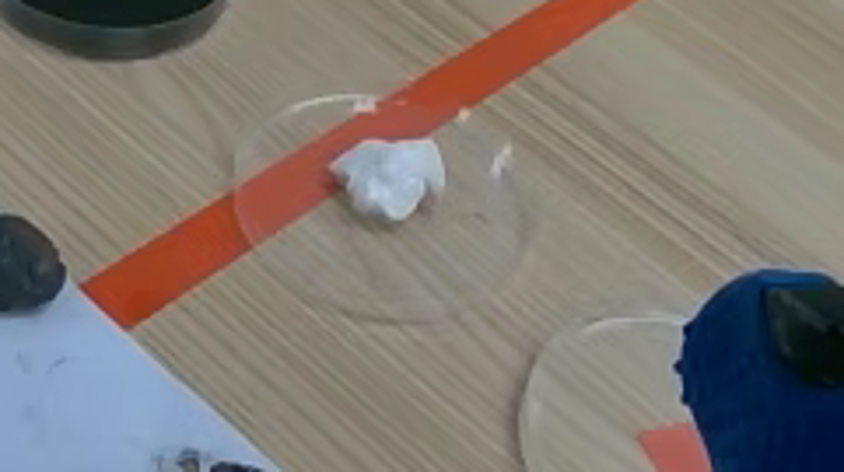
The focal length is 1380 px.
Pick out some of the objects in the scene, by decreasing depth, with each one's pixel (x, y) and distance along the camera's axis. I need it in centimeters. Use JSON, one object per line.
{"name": "clear petri dish", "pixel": [471, 239], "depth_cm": 41.2}
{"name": "white crumpled lump", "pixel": [379, 180], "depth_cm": 40.5}

